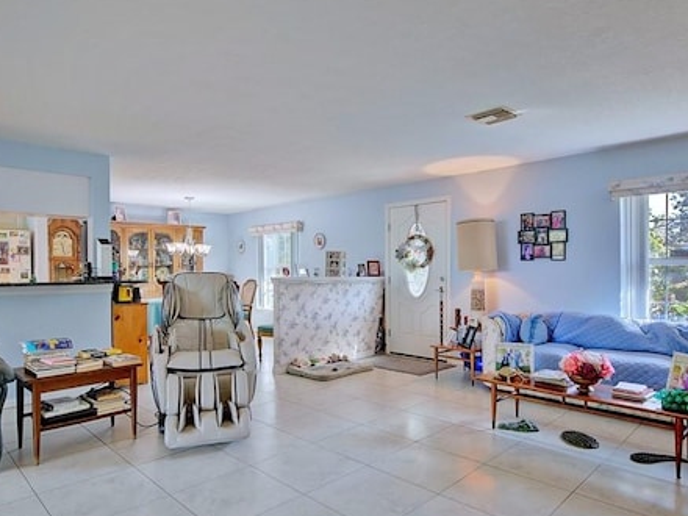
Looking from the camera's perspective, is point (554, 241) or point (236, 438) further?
point (554, 241)

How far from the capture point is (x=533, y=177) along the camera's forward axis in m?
5.07

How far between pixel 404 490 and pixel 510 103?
263cm

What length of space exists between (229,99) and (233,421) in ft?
7.22

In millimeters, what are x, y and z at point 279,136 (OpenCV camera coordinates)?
(-570, -1056, 4067)

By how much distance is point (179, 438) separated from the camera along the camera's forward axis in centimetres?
291

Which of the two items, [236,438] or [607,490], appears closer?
[607,490]

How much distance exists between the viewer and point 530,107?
11.0 ft

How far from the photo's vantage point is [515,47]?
2.46 metres

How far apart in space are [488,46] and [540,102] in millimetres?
1028

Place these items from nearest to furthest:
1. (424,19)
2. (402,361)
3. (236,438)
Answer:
(424,19) → (236,438) → (402,361)

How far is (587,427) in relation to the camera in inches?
135

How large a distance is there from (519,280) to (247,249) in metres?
5.48

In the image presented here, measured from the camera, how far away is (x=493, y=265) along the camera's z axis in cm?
510

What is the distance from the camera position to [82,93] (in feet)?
9.97

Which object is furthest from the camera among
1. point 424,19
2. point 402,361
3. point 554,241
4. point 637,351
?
point 402,361

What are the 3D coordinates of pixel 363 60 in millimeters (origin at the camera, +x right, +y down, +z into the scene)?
(107, -1094, 2596)

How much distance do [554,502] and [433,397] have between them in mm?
1926

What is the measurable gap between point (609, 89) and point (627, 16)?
0.97m

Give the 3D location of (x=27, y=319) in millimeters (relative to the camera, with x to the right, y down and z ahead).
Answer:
(-2794, 549, 4017)

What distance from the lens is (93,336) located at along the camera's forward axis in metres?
4.41

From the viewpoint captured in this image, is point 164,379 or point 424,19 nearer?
point 424,19

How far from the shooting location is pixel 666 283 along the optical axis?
4284mm
